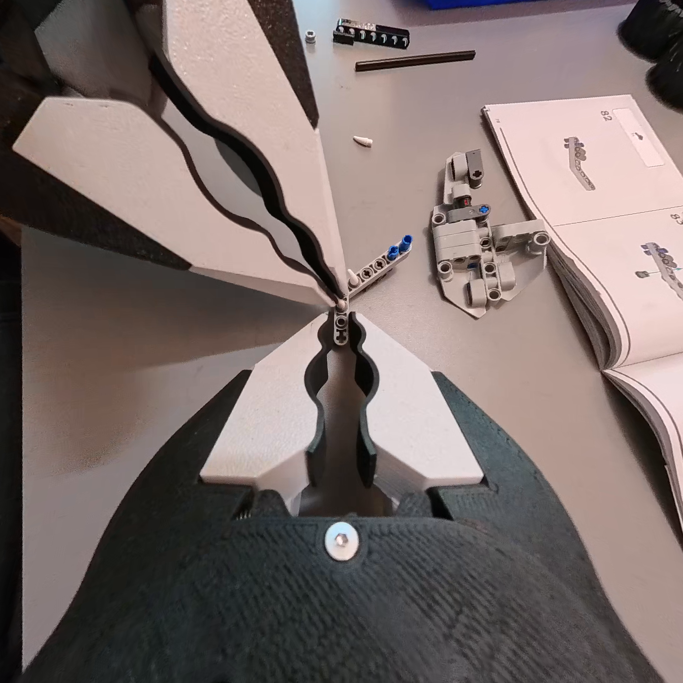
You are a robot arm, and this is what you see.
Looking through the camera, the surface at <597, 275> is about 0.159 metres away.
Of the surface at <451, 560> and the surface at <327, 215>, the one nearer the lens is the surface at <451, 560>.
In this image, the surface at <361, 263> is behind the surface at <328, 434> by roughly 0.027 metres.
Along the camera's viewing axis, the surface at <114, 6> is 0.071 metres out.
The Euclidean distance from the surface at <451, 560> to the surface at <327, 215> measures 0.102 metres.
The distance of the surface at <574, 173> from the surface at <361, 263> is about 0.164 metres.
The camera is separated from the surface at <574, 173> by 0.194 metres.
